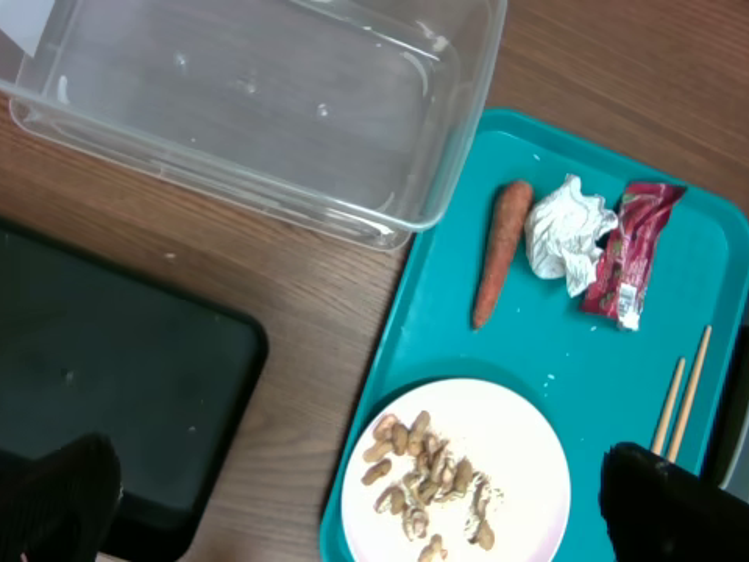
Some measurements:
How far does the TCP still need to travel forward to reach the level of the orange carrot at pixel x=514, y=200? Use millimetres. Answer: Something like 326 mm.
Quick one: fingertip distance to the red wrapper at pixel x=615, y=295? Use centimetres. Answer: About 39.0 cm from the red wrapper at pixel x=615, y=295.
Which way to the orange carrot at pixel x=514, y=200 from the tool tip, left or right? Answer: Easy: right.
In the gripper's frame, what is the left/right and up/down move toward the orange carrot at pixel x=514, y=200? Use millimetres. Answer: The sideways and vertical offset from the gripper's axis to the orange carrot at pixel x=514, y=200 is 123 mm to the right and 49 mm down.
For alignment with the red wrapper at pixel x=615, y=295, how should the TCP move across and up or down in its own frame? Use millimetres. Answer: The alignment correction needed for the red wrapper at pixel x=615, y=295 in the gripper's frame is 212 mm to the right and 123 mm down.
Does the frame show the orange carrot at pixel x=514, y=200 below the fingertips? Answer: No.
